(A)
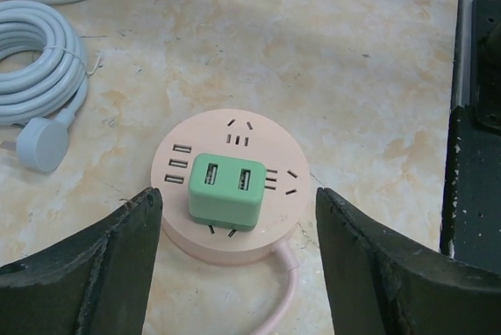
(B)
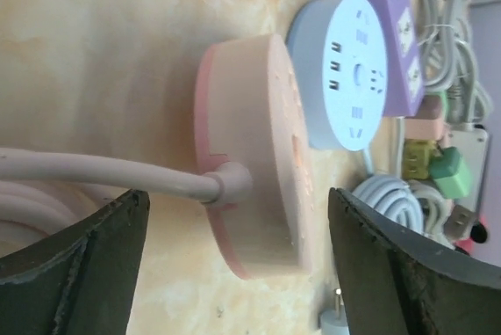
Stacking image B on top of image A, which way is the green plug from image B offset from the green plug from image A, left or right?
right
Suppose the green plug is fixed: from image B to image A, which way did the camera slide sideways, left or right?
right
